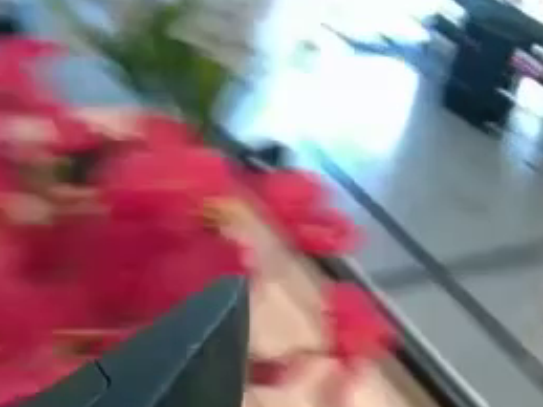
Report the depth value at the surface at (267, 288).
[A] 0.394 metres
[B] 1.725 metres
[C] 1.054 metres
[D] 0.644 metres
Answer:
D
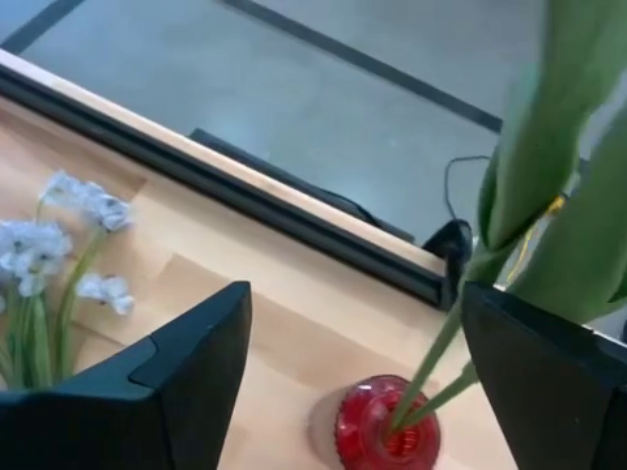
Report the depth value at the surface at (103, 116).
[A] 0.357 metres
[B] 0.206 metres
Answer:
A
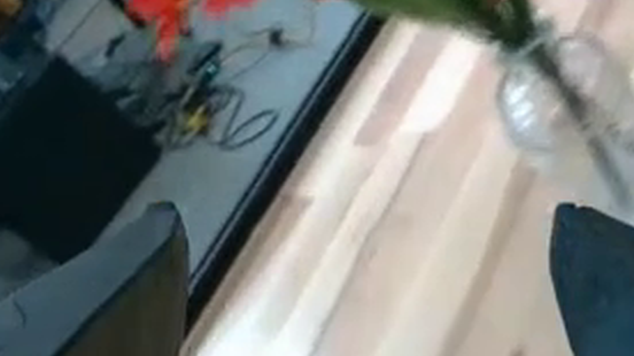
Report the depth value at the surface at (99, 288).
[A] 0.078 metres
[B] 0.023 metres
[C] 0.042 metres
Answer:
A
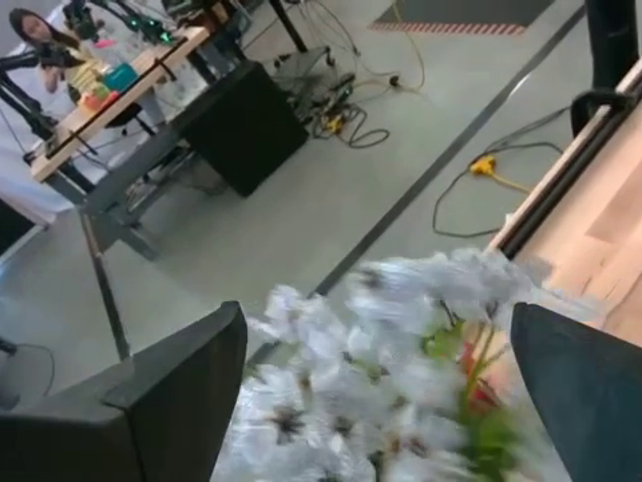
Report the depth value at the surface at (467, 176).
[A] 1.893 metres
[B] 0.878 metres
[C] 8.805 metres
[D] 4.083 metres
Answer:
A
